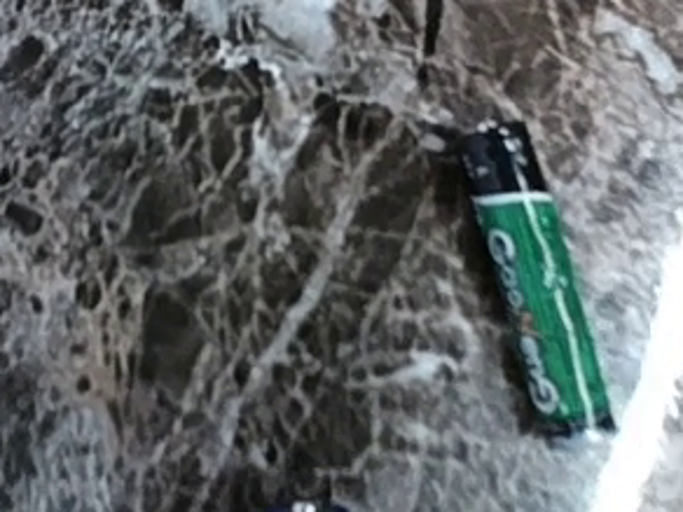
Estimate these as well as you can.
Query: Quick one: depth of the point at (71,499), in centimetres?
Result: 10.2 cm
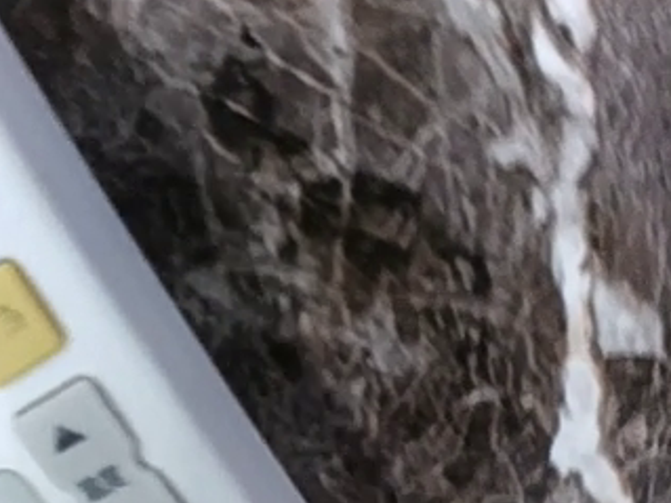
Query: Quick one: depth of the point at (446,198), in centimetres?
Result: 8.2 cm
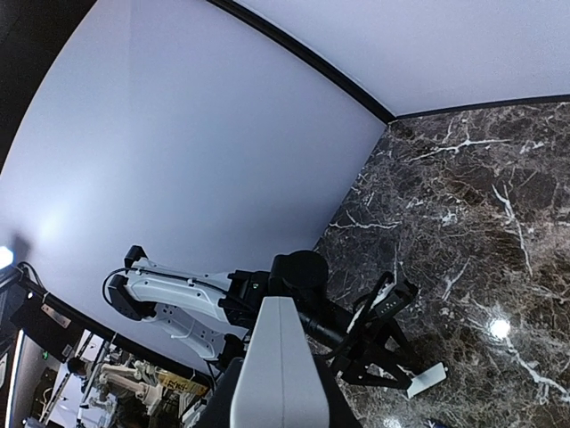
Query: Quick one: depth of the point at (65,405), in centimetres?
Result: 260.7 cm
